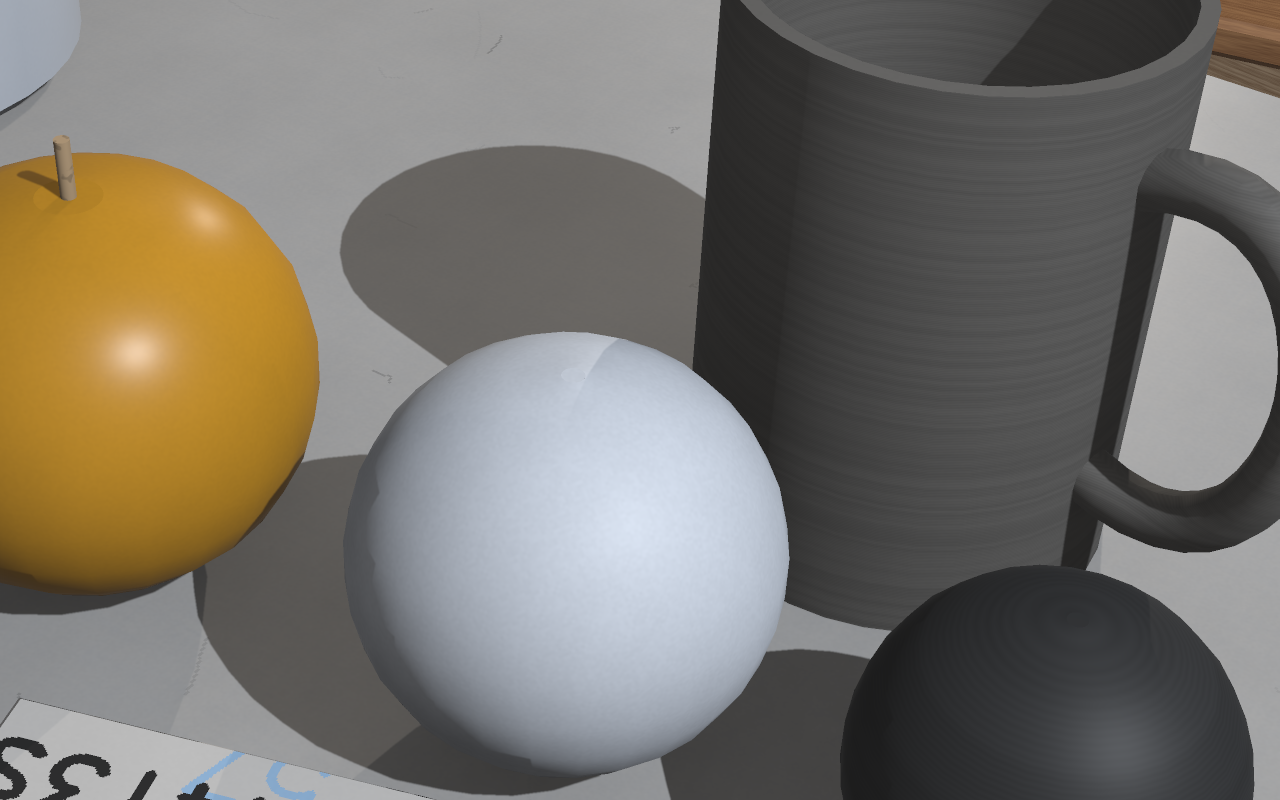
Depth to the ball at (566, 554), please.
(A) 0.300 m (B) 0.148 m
A

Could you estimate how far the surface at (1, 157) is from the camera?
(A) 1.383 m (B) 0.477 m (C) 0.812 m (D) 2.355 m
B

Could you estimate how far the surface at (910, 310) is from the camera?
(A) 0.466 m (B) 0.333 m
B

